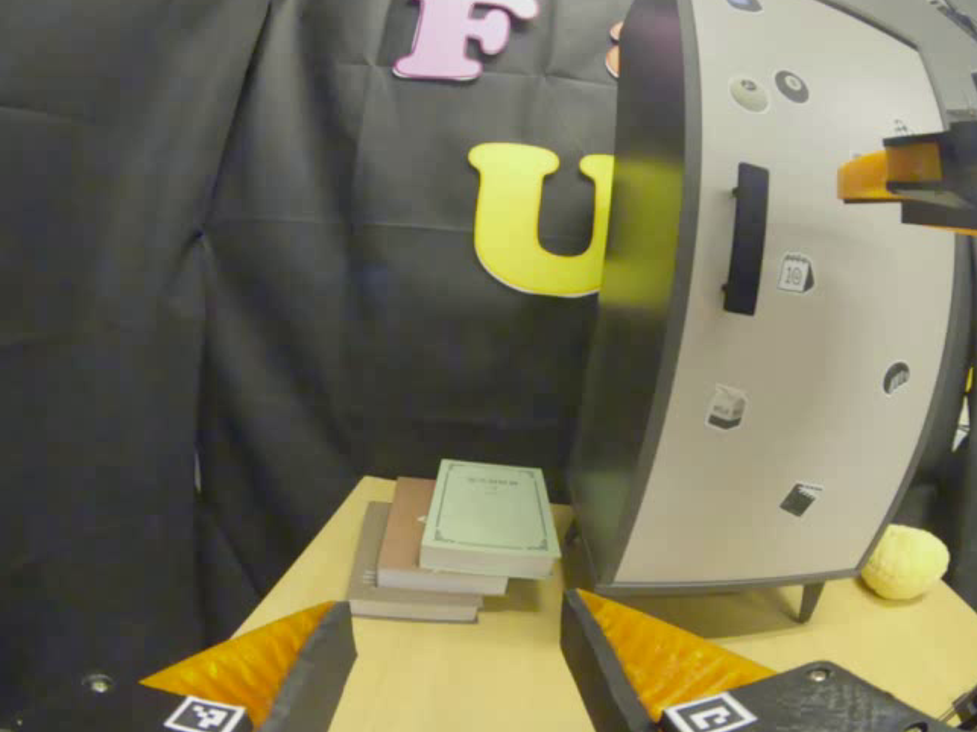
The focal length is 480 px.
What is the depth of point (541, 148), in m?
0.866
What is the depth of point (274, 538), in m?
1.034
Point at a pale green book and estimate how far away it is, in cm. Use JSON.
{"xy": [491, 521], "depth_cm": 65.7}
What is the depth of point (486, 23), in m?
0.813
